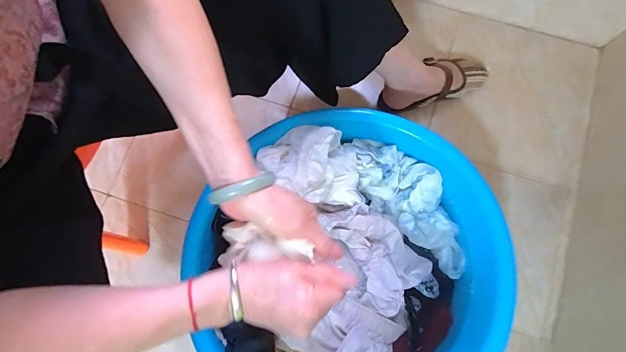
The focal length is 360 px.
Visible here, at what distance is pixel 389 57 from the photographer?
61.6 centimetres

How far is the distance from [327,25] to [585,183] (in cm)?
63.0

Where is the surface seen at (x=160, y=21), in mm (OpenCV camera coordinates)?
(-127, -129, 300)

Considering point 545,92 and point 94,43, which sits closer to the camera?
point 94,43

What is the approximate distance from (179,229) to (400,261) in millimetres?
442

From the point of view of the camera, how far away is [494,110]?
2.532 ft

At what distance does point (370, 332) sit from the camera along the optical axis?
0.578 meters

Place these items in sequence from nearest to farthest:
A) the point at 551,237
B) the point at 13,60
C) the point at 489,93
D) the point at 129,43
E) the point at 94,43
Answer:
the point at 13,60 < the point at 129,43 < the point at 94,43 < the point at 551,237 < the point at 489,93

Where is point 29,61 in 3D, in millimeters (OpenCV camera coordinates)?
(-196, -79, 250)

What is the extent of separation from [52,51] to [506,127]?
79.2cm

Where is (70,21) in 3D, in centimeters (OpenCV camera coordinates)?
(-25.8, -16.5, 38.3)

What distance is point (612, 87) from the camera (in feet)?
2.393

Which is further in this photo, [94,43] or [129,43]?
[94,43]

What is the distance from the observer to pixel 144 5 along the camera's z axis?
294mm

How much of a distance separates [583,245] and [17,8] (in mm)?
885

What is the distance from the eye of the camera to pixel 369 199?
639 millimetres

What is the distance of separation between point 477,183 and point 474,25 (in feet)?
1.476

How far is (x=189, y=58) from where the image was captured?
0.310m

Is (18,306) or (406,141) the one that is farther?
(406,141)

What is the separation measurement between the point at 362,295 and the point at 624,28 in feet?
2.443

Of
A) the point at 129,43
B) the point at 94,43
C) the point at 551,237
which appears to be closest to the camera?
the point at 129,43

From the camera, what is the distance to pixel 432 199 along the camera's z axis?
2.037ft

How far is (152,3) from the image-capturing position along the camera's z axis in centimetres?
29.5
